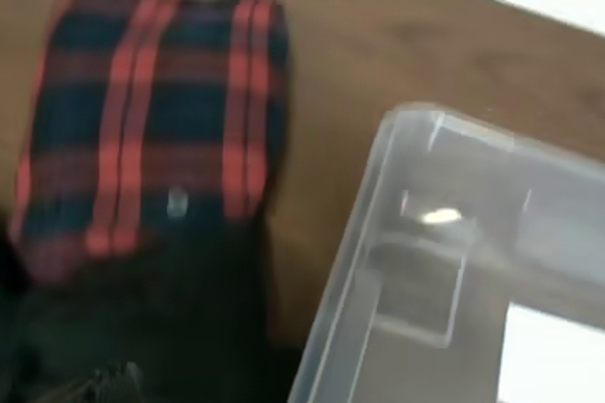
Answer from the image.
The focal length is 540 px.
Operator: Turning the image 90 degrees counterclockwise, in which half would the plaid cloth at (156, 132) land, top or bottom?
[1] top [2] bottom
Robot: 2
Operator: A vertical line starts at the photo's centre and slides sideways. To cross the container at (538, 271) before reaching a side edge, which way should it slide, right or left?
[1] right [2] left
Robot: 1
